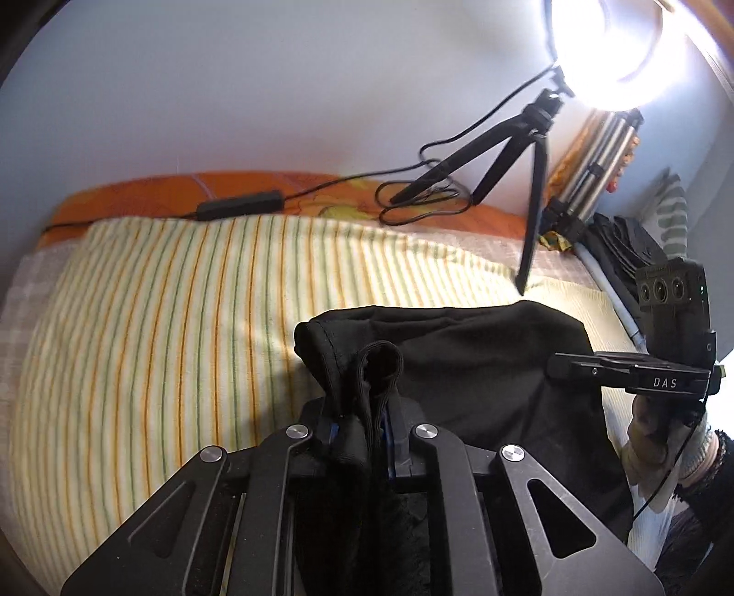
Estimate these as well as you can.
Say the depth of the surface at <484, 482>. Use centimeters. It's roughly 6.3 centimeters from the lens.
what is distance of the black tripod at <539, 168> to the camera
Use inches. The black tripod at <539, 168> sits about 8.0 inches away.
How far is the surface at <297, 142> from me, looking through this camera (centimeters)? Close to 23.5 centimeters.
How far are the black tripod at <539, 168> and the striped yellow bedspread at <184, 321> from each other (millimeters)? About 305 millimeters.
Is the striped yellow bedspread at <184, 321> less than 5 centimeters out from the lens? no
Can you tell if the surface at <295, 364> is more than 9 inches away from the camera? no
